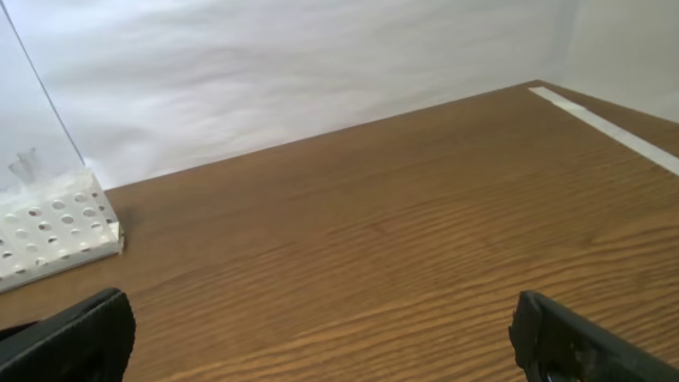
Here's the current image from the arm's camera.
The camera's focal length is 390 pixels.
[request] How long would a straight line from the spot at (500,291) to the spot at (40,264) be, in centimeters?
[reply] ~47.7 cm.
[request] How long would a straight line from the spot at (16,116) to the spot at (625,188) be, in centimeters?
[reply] ~75.9 cm.
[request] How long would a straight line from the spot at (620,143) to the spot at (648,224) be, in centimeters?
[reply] ~17.3 cm.
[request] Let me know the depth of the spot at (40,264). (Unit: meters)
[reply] ~0.422 m.
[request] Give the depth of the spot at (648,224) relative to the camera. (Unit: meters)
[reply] ~0.375 m.
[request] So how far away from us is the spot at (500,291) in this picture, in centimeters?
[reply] ~32.8 cm.
